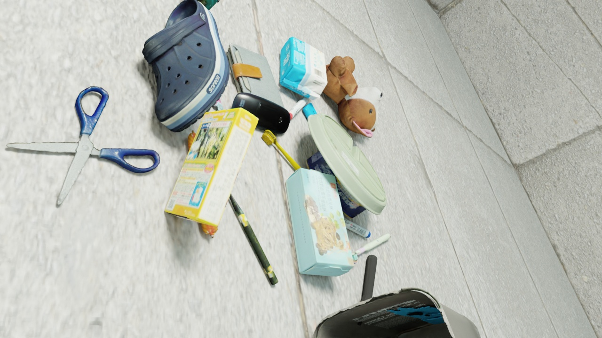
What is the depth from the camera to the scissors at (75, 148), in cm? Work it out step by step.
Opposite edges: (15, 148), (101, 87)
Actual span parallel to the image plane ≈ 12.1 cm
Span in pixels = √((101 − 15)² + (148 − 87)²) = 105 px
Focal length ≈ 430 px
Distance = focal length × actual span ÷ span in pixels = 430 × 12.1 ÷ 105 = 49.6 cm
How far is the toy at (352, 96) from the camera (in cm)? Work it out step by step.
Opposite edges: (326, 65), (375, 121)
Actual span parallel to the image plane ≈ 17.8 cm
Span in pixels = √((375 − 326)² + (121 − 65)²) = 74 px
Distance = focal length × actual span ÷ span in pixels = 430 × 17.8 ÷ 74 = 103.4 cm
